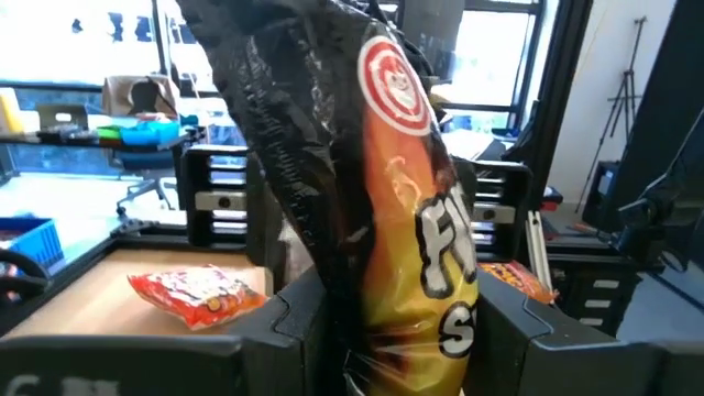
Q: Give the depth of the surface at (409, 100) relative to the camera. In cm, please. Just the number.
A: 7.3
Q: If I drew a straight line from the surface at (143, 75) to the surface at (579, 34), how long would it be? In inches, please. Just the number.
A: 116.0
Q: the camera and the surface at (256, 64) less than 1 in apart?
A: No.
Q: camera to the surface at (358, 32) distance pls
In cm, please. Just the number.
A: 7.0
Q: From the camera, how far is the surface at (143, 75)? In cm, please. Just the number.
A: 263.9
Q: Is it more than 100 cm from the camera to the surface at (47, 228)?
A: Yes.
